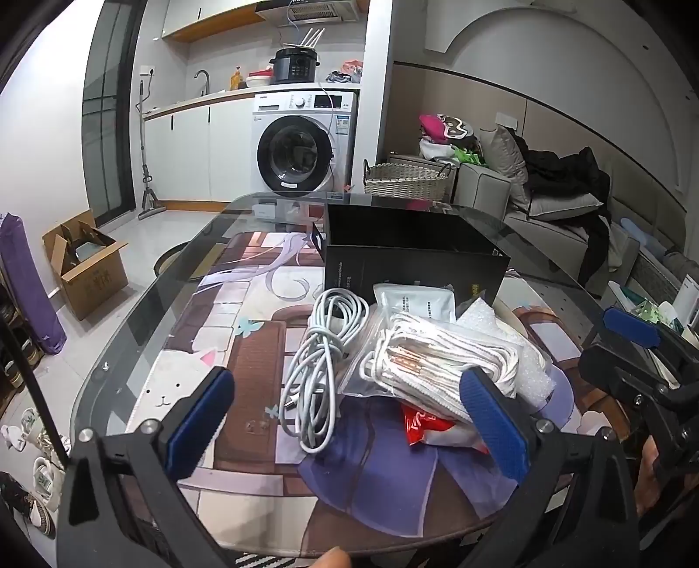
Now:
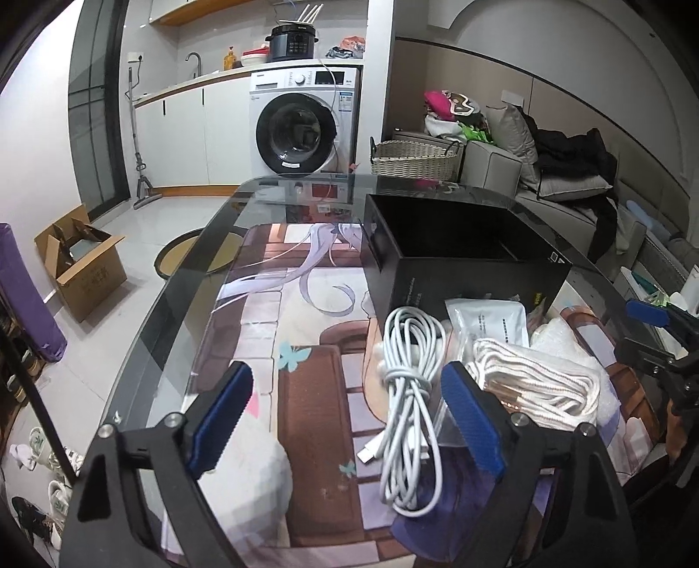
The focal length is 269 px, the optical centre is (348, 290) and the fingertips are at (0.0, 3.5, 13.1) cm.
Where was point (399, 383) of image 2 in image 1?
[312, 338]
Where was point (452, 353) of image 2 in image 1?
[374, 326]
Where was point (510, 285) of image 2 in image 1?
[444, 275]
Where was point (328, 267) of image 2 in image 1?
[293, 266]
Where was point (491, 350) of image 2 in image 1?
[402, 320]
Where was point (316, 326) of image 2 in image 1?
[272, 307]
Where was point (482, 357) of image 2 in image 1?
[393, 325]
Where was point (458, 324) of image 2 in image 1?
[381, 303]
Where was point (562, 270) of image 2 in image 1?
[501, 263]
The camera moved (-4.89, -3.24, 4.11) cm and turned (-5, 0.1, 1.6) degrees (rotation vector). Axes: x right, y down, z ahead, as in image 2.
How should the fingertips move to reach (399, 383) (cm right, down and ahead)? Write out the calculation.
Match in image 1: (312, 338)
Lens distortion: small
Corrected for the turn = (312, 338) rotated by (5, -0.1, -1.6) degrees = (313, 315)
Parallax in x = 313 - 399 = -86 px
Pixels from centre = 313 - 348 = -35 px
Depth = (focal length * move right - pixels from centre * move ahead) / parallax = (269 * (-4.89) - (-35) * 4.11) / (-86) = (-1315.41 - (-143.85)) / (-86) = -1171.56 / (-86) = 13.6 cm
Right of the camera: about 2.7 cm
Down from the camera: about 5.0 cm
From the fingertips = (right, down, depth) - fingertips = (2.7, 5.0, 13.6) - (0.0, 3.5, 13.1) = (2.7, 1.5, 0.5) cm
Is that point where the fingertips would close? maybe
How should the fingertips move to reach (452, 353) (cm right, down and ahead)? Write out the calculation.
Match in image 1: (374, 326)
Lens distortion: too large to triangulate
Estimated depth: about 16.4 cm
Right of the camera: about 6.9 cm
Down from the camera: about 4.1 cm
From the fingertips = (right, down, depth) - fingertips = (6.9, 4.1, 16.4) - (0.0, 3.5, 13.1) = (6.9, 0.6, 3.3) cm
Is that point where the fingertips would close? no
